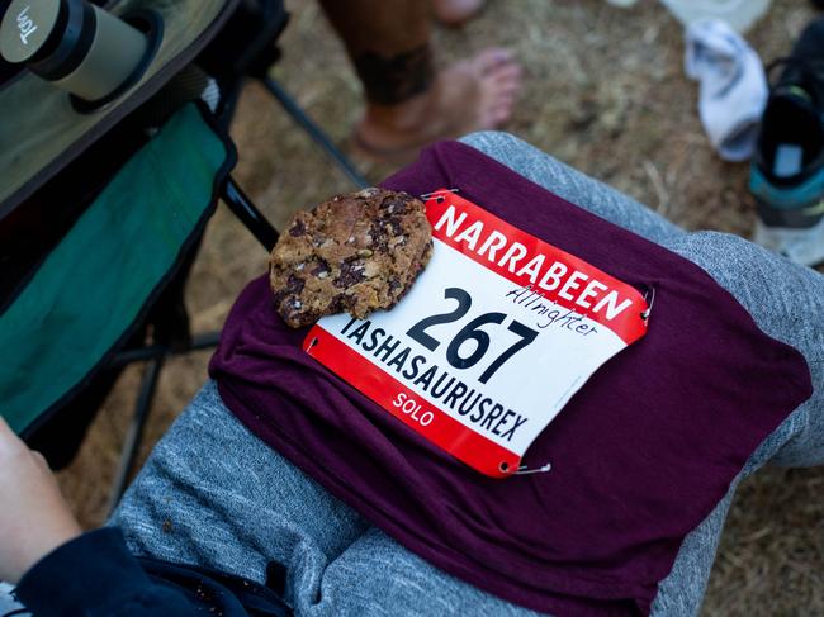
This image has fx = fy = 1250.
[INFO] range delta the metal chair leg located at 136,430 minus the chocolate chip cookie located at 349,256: 0.41 m.
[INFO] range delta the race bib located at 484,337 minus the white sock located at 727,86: -0.55 m.
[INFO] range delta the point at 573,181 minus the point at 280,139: -0.68 m.
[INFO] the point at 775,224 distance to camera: 1.38 m.
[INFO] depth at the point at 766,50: 1.56 m.
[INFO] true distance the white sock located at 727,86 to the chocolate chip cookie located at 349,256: 0.70 m.
